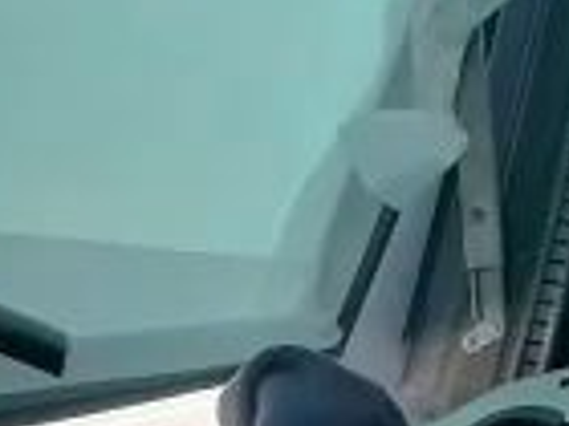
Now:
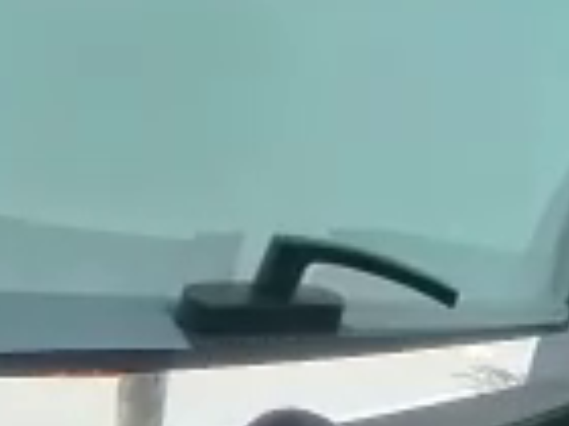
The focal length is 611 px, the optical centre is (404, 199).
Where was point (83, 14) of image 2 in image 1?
out of view
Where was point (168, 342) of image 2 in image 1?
out of view
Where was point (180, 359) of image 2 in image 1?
out of view
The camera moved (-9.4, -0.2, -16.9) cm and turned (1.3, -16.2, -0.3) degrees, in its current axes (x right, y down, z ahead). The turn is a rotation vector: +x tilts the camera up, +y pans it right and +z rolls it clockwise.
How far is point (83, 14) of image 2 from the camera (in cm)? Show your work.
Same point in image 1: out of view, so can't triangulate
Estimated depth ≈ 26.8 cm
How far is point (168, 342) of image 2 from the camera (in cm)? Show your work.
Same point in image 1: out of view, so can't triangulate
Estimated depth ≈ 31.6 cm
